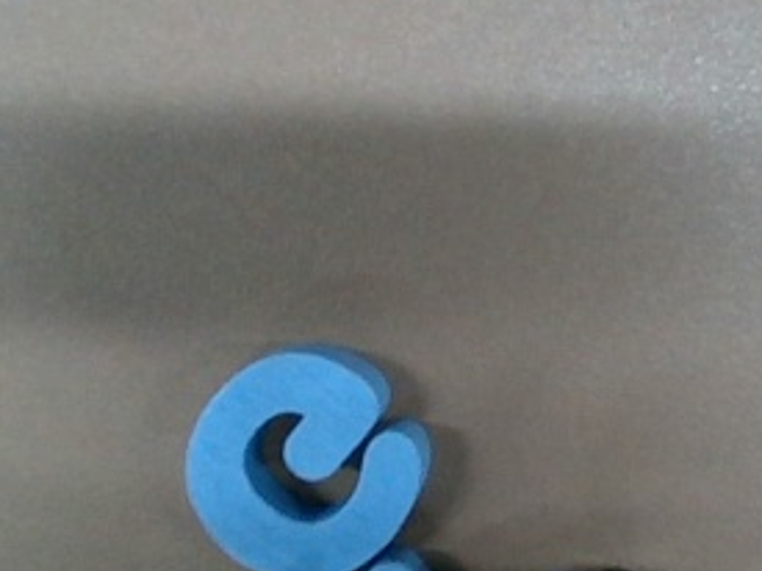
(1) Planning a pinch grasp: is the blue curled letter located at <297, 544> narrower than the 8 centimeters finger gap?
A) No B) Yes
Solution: B)
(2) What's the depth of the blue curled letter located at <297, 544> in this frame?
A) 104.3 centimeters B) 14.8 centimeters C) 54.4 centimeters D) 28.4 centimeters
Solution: B)
